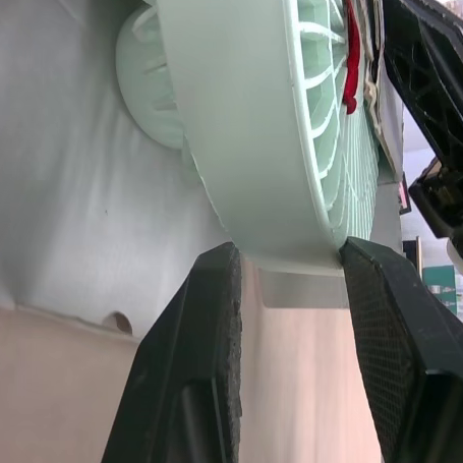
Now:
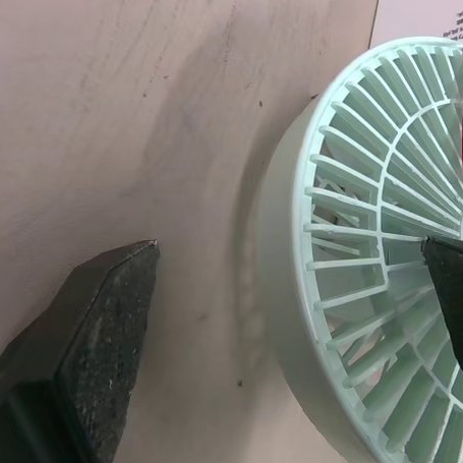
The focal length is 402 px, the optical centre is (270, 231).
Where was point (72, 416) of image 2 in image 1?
on the gripper
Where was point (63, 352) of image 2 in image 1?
on the gripper
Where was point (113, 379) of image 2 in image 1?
on the gripper
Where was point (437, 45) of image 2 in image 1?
out of view
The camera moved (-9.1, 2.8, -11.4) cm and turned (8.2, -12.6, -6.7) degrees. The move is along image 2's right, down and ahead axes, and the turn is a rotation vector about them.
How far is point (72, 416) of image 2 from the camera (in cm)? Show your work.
Match in image 1: it moves with the camera, so can't triangulate
Depth ≈ 5.7 cm
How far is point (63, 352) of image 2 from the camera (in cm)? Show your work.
Match in image 1: it moves with the camera, so can't triangulate
Depth ≈ 5.7 cm
